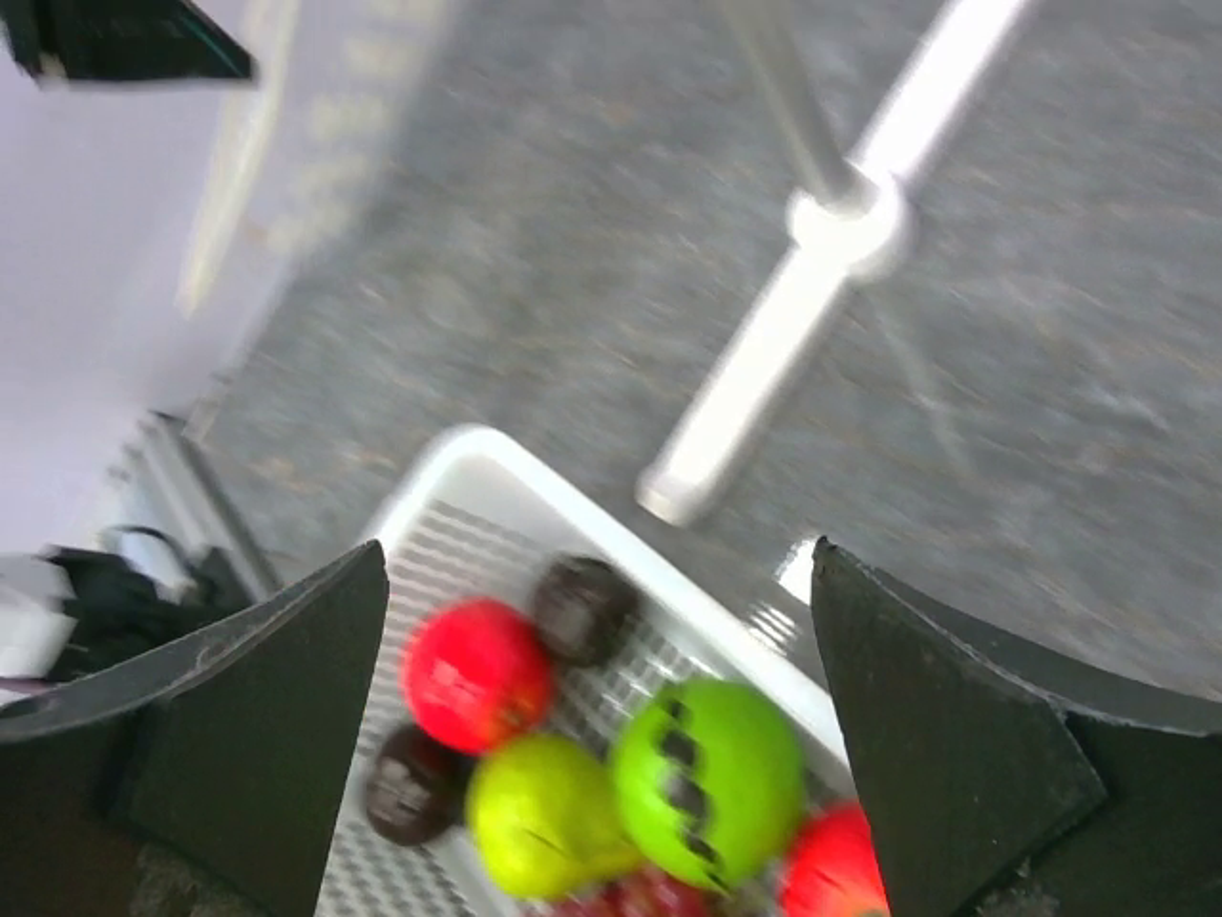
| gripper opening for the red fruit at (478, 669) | 7.4 centimetres. |
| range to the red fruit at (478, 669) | 37.2 centimetres. |
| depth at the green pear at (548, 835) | 33.4 centimetres. |
